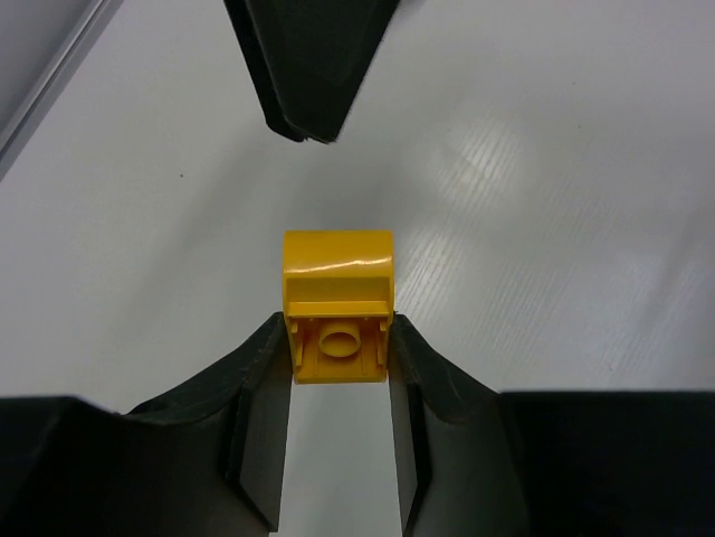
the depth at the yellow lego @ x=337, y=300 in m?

About 0.126 m

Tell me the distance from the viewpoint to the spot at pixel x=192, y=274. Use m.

About 0.391 m

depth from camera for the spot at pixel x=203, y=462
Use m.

About 0.061 m

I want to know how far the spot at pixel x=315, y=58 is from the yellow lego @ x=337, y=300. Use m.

About 0.063 m

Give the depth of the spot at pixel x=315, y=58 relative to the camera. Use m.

About 0.091 m

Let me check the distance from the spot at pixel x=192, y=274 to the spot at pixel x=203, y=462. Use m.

About 0.355 m

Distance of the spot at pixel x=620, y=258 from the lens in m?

About 0.361 m

